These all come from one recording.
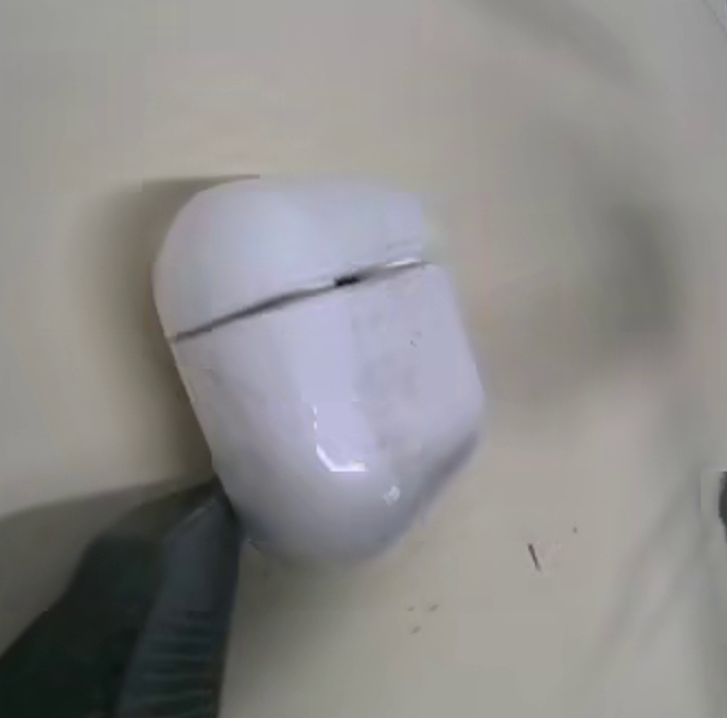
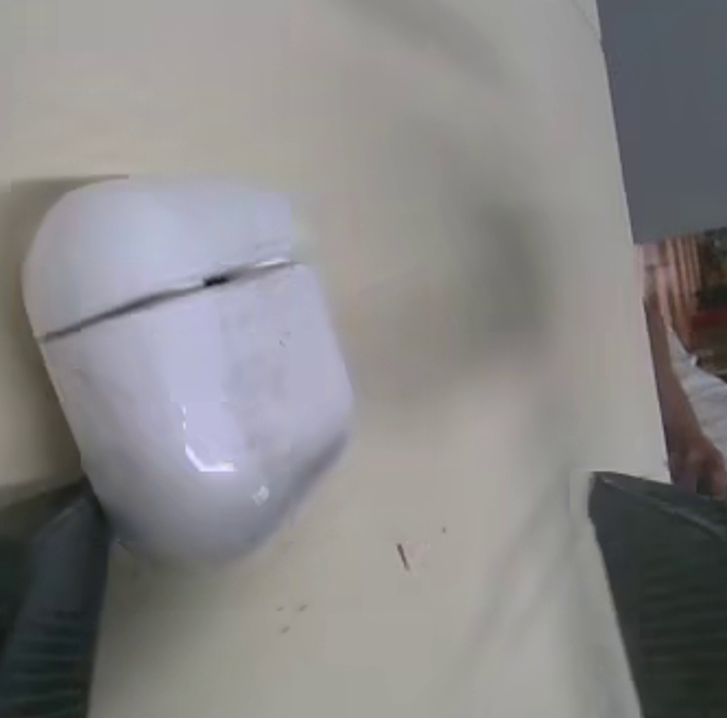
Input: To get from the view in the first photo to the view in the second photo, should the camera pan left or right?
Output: right
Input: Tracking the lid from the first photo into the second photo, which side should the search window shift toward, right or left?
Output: left
